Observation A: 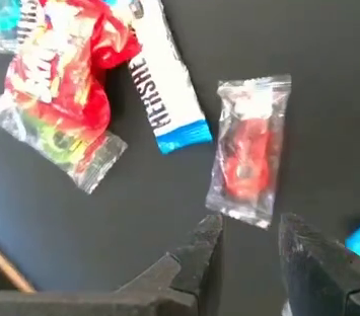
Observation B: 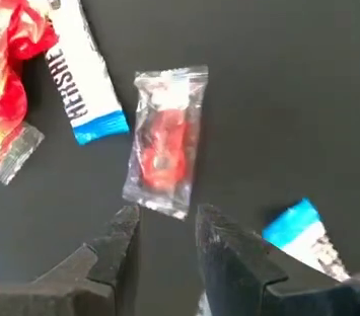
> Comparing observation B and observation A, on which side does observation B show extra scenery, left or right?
right
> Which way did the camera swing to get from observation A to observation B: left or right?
right
